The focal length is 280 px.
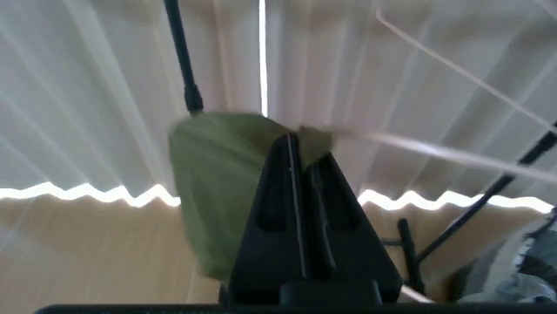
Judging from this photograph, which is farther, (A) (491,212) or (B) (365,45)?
(A) (491,212)

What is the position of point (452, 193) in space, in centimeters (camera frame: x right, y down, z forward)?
(80.5, 16.8, 127.2)

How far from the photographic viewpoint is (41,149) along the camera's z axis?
3.567ft

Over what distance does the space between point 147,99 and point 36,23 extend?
0.990 ft

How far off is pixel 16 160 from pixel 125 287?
681 mm

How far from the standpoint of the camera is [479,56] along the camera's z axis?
74.1cm

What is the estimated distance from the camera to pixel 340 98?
857 mm

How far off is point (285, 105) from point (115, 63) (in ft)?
1.613

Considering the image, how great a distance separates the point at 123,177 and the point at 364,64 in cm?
106.3

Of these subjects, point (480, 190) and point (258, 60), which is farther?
point (480, 190)

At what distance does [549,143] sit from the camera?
1.860ft

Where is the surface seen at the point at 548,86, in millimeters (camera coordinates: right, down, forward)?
(799, -200, 819)

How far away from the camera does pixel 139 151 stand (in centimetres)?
112.3

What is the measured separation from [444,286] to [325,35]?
1.058 meters

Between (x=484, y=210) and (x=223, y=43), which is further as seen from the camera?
(x=484, y=210)

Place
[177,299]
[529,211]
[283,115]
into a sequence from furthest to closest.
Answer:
[529,211], [177,299], [283,115]

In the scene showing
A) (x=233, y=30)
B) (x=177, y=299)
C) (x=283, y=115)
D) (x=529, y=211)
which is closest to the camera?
(x=233, y=30)

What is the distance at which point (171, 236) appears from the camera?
1.244 meters

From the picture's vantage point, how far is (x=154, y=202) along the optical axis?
1348 mm

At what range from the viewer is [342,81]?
31.83 inches

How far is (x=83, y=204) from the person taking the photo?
52.72 inches

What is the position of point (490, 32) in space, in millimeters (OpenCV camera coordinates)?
(534, -303, 694)

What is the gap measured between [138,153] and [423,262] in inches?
48.80
